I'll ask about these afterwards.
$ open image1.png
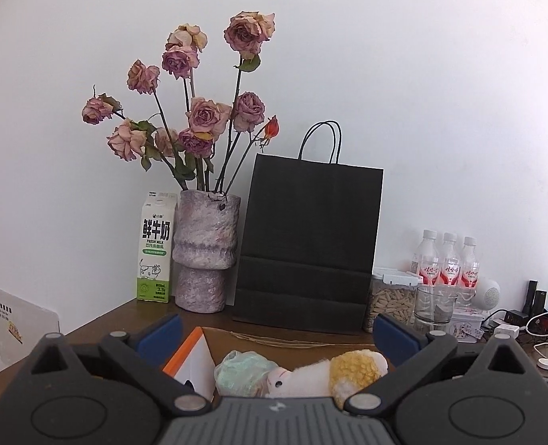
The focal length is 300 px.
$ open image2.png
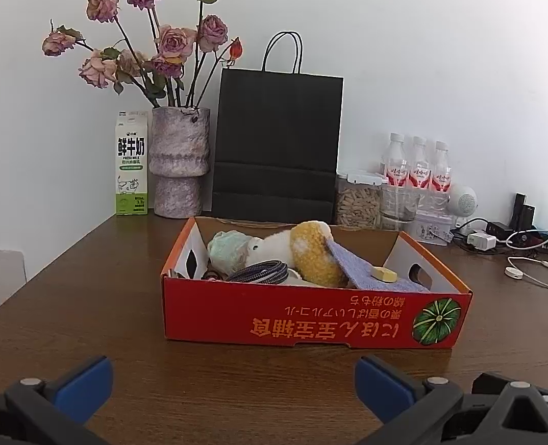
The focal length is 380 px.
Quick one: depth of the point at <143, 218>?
It's roughly 79.3 centimetres from the lens.

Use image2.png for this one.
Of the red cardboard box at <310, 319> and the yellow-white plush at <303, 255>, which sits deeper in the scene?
I think the yellow-white plush.

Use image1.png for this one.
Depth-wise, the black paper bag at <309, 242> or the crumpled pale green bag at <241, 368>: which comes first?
The closer one is the crumpled pale green bag.

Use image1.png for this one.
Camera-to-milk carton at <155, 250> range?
Looks like 58.4 centimetres.

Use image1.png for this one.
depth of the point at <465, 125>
Somewhere near 63.9 centimetres.

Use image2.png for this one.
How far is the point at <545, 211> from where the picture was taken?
93.2 centimetres from the camera.

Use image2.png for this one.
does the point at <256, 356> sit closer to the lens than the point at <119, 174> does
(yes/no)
Yes.

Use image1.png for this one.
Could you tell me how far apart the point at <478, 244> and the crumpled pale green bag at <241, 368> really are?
The distance is about 67.2 centimetres.

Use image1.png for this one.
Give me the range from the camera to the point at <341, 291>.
Looks like 54.3 centimetres.

